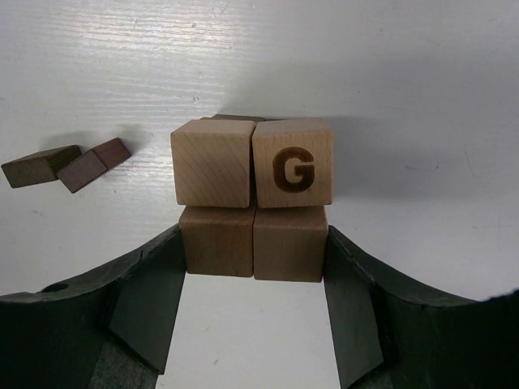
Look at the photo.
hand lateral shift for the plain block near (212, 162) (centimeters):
left: 1.5
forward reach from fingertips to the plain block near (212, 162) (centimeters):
0.6
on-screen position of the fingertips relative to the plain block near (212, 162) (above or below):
below
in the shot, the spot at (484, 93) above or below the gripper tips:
above
